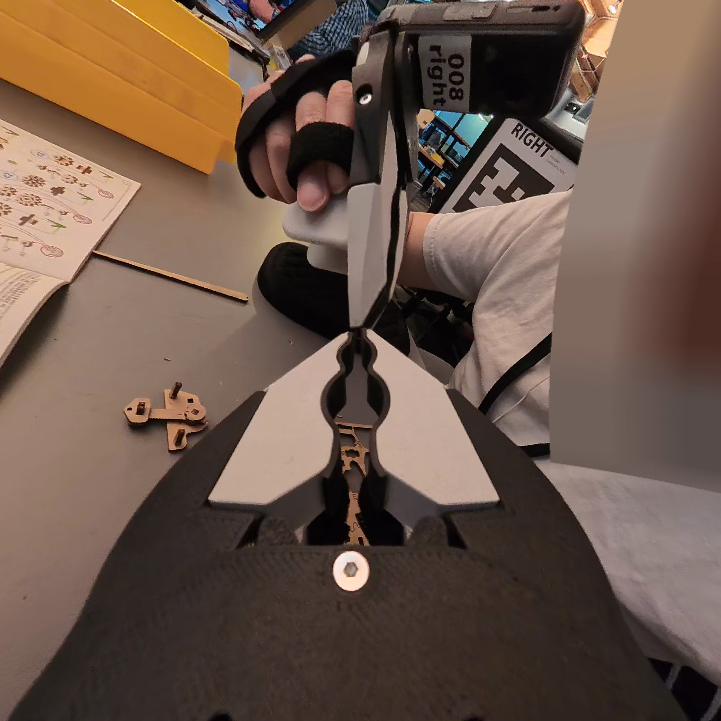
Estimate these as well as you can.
> Is the distance from the camera to the surface at (50, 447) smaller than the distance from the camera to the surface at (255, 323)? True or false?
true
> Report the depth value at the surface at (259, 554).
5.2 cm
> checking depth order, the surface at (74, 415) or the surface at (142, 107) nearer the camera?
the surface at (74, 415)
> From the camera's viewpoint, is the surface at (409, 65) closer in than the surface at (204, 169)? True or false?
true
